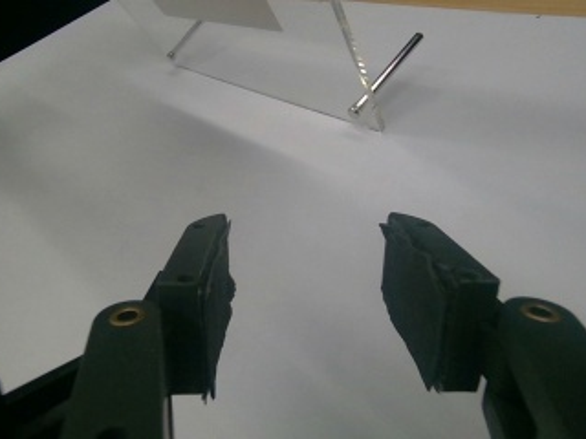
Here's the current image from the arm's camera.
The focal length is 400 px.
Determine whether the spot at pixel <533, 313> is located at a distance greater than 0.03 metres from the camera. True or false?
True
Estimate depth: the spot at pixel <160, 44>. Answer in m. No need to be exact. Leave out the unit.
0.38
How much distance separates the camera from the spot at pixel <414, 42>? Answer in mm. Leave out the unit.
278
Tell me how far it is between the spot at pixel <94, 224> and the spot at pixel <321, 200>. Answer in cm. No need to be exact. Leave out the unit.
14
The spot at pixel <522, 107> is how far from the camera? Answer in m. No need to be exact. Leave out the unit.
0.23
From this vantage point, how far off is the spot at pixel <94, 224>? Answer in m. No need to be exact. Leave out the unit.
0.24
